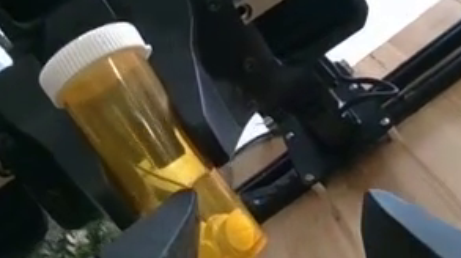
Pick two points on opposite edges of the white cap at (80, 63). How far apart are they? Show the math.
Actual size ≈ 2.5 cm
Edges: (43, 87), (137, 30)
Size in the image = √((137 − 43)² + (87 − 30)²) = 110 px
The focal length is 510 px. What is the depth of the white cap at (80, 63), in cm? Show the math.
Distance = focal length × actual size / size in the image = 510 × 2.5 / 110 = 11.6 cm
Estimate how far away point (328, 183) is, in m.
0.60
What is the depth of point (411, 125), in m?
0.58
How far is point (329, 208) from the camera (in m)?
0.56
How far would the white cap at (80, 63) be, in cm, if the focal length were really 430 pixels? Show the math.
Distance = focal length × actual size / size in the image = 430 × 2.5 / 110 = 9.8 cm
